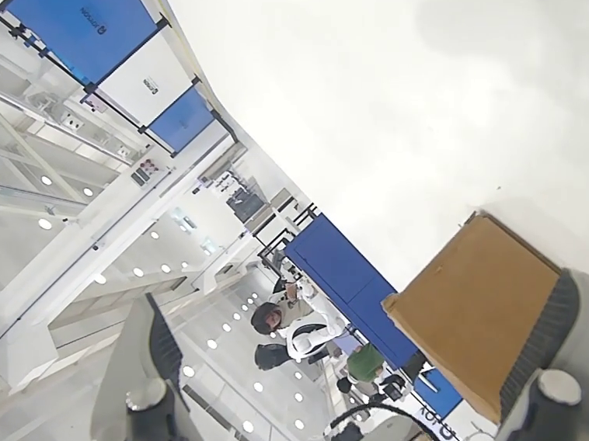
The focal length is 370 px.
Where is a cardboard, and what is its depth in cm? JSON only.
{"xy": [471, 309], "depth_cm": 20.2}
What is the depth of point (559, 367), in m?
0.080
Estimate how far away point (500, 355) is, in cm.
19.1
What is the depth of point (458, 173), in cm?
21.8
